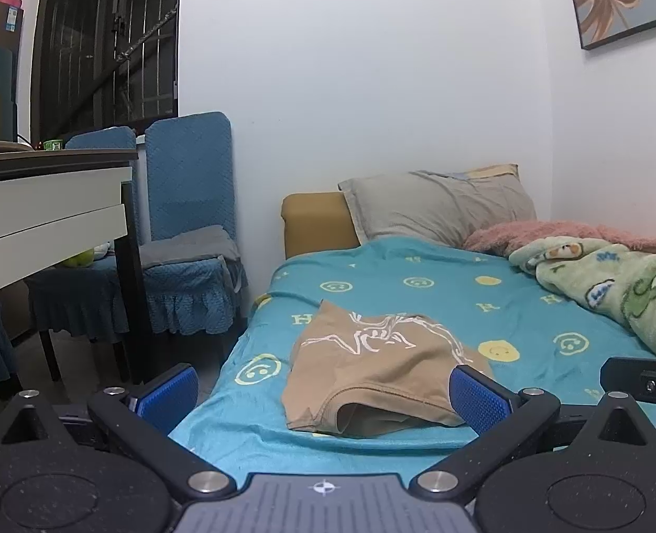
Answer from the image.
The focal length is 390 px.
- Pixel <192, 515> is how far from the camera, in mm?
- About 49 millimetres
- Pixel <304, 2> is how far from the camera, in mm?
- About 1273 millimetres
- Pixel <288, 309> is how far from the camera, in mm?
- About 792 millimetres
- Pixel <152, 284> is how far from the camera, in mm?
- About 1090 millimetres
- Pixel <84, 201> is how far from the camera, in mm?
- About 630 millimetres
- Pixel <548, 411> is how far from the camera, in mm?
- About 82 millimetres
